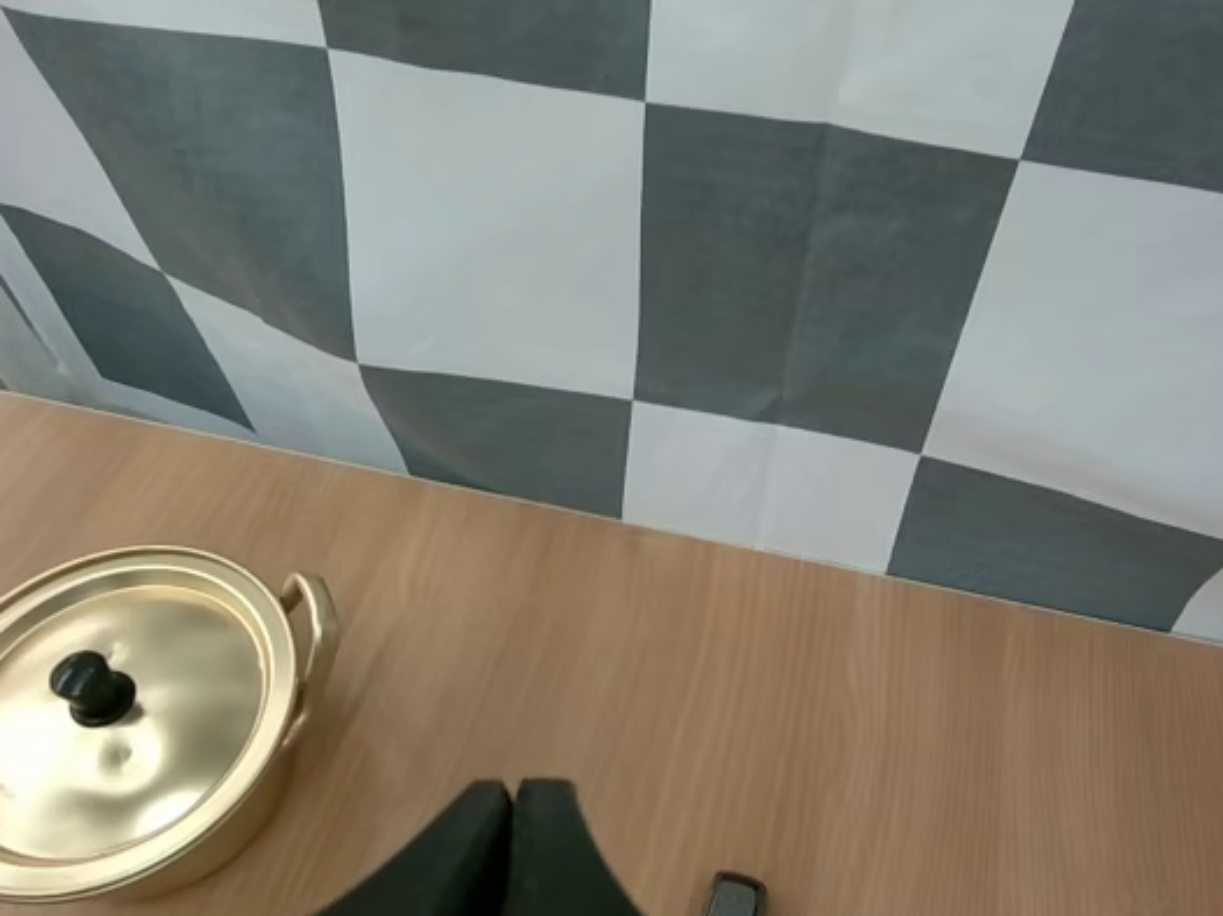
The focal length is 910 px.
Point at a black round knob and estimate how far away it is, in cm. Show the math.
Location: (99, 693)
Edge pixels: (65, 660), (121, 716)
Span in pixels = √((121 − 65)² + (716 − 660)²) = 79 px
Actual span ≈ 3.3 cm
Depth = focal length × actual span / span in pixels = 910 × 3.3 / 79 = 38.0 cm
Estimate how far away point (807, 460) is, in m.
0.49
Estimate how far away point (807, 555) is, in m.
0.53
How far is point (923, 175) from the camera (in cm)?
37.0
